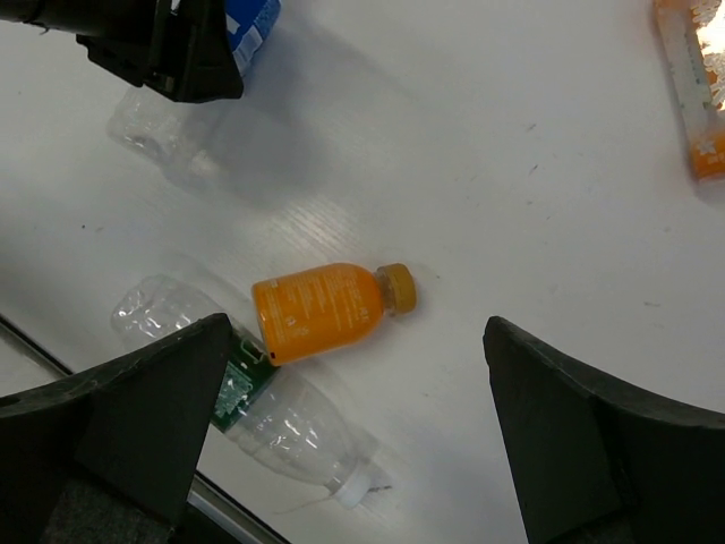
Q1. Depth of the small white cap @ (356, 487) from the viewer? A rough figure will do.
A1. 13 in

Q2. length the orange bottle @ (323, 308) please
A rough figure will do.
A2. 5 in

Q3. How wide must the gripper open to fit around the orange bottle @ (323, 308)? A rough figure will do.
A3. 2 in

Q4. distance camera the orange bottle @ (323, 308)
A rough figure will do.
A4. 12 in

